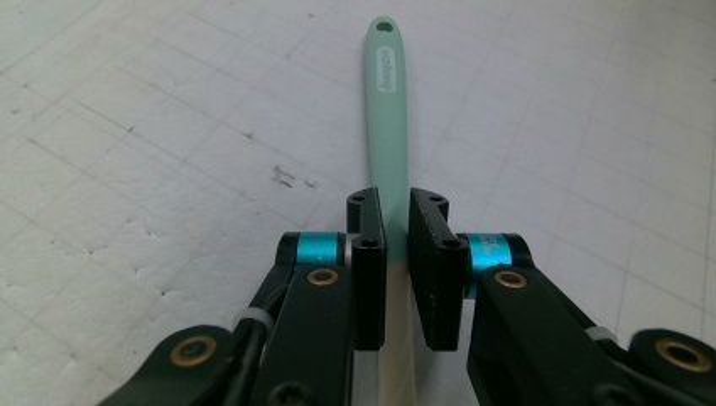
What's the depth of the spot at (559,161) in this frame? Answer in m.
It's roughly 0.134 m from the lens.
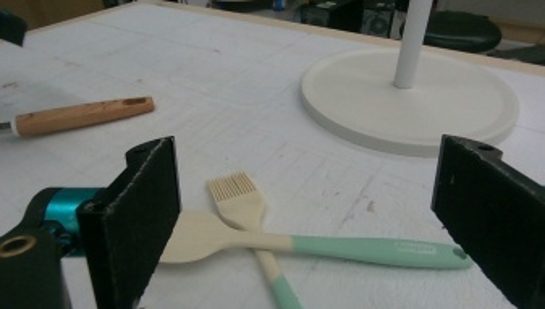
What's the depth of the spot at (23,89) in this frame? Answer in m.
It's roughly 0.401 m from the lens.
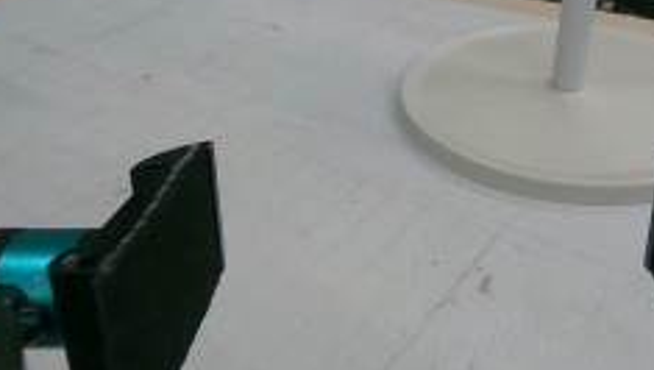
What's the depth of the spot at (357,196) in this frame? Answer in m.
It's roughly 0.313 m from the lens.
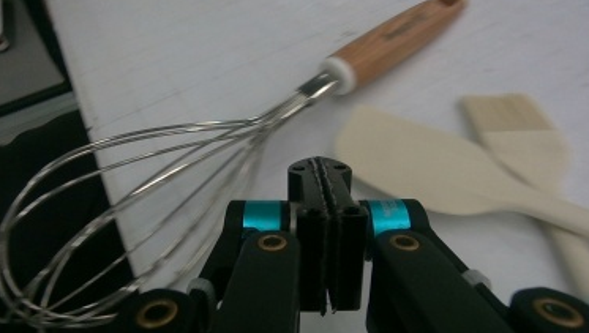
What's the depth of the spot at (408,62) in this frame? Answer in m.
It's roughly 0.198 m from the lens.
